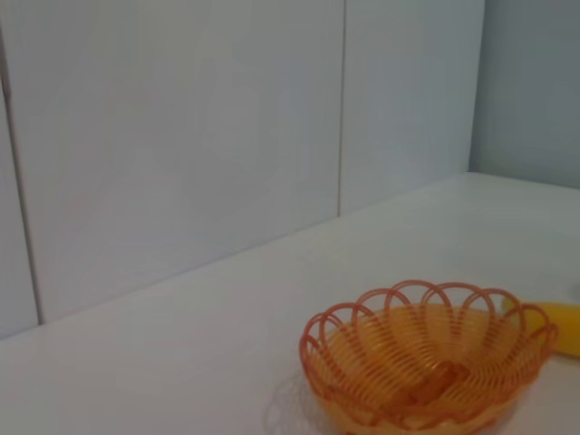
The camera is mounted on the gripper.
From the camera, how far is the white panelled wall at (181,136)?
52 centimetres
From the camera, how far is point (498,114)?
94 centimetres
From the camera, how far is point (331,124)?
68 centimetres
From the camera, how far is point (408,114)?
80 centimetres
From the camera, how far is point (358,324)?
38 centimetres
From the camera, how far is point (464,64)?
89 centimetres
